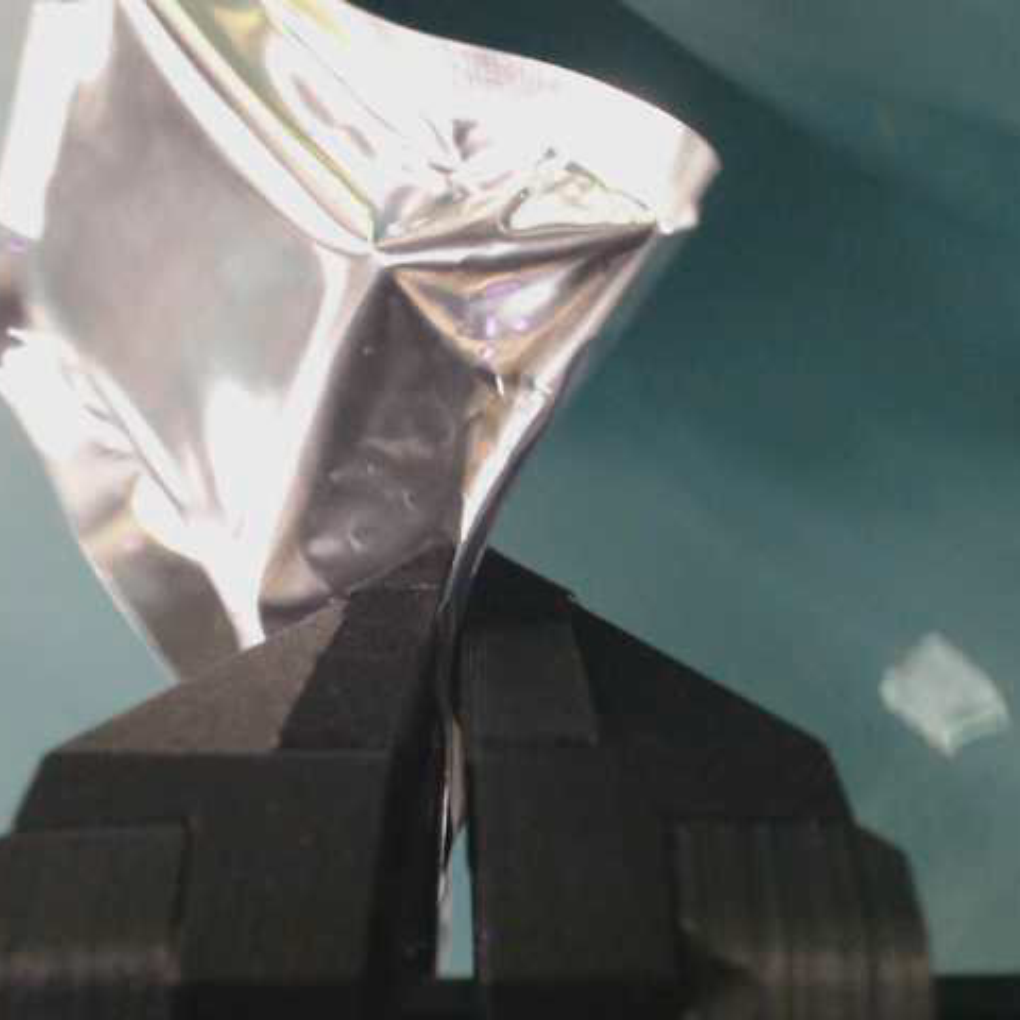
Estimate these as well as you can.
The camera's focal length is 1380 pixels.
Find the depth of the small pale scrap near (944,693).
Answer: 18.4 centimetres
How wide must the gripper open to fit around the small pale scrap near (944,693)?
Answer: 1.5 centimetres
